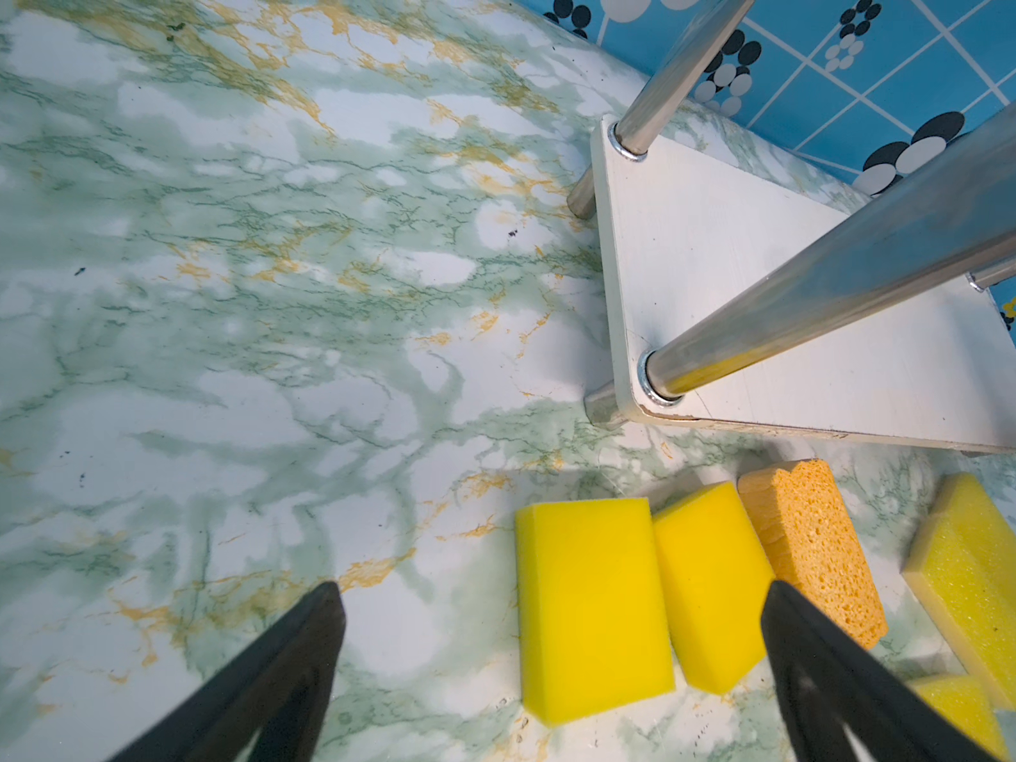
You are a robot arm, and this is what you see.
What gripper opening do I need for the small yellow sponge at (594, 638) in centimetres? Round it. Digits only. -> 8
